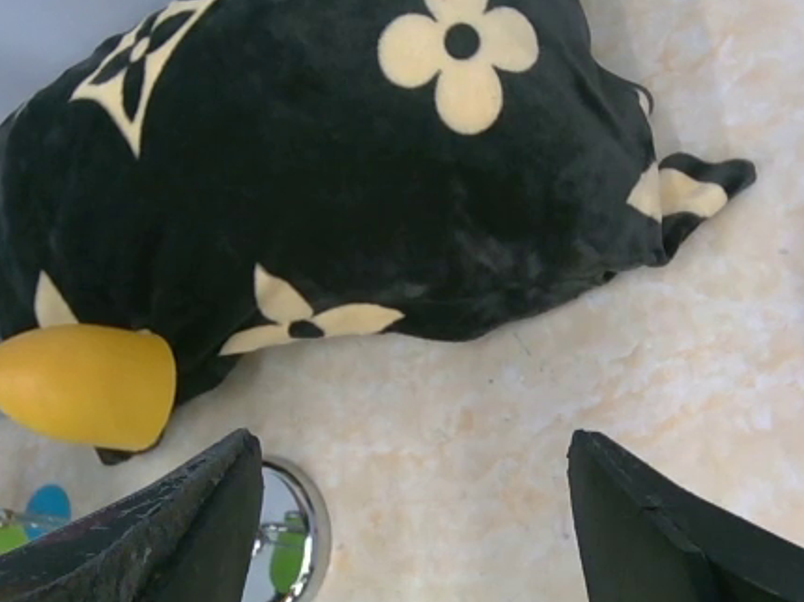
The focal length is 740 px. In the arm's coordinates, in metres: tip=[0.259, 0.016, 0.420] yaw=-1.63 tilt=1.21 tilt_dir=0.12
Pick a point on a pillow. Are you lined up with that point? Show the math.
Pillow: at (369, 133)
Where the gripper would land, going straight down: (685, 532)
Error right in the image ≈ -0.148 m
Error up in the image ≈ 0.243 m
Image right, in the arm's axes = (cos(yaw), sin(yaw)) = (cos(-1.63), sin(-1.63)) = (-0.059, -0.998)
Image up, in the arm's axes = (-sin(yaw), cos(yaw)) = (0.998, -0.059)
Move = error right × image right + error up × image up = -0.148 × (-0.059, -0.998) + 0.243 × (0.998, -0.059) = (0.251, 0.133) m
New position = tip + move = (0.259, 0.016) + (0.251, 0.133) = (0.510, 0.149) m
Distance to move = √(0.251² + 0.133²) = 0.284 m
Lined up (within 0.02 m)? 0.284 ≥ 0.02, so no
